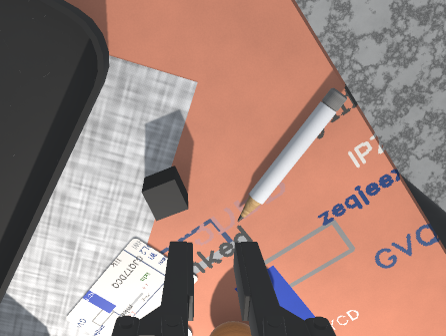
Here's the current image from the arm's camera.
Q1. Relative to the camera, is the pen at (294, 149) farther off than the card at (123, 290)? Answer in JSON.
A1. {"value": false}

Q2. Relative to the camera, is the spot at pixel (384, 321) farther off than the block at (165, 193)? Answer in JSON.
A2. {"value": true}

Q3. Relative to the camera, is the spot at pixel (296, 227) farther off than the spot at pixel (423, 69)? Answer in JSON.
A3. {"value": false}

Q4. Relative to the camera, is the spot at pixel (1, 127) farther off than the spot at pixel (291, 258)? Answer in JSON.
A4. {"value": false}

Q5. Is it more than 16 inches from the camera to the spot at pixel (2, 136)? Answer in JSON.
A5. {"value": false}

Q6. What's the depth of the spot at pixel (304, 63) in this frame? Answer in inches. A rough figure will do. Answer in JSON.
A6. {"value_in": 9}

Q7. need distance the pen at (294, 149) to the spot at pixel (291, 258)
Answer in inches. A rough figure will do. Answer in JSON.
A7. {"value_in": 3}

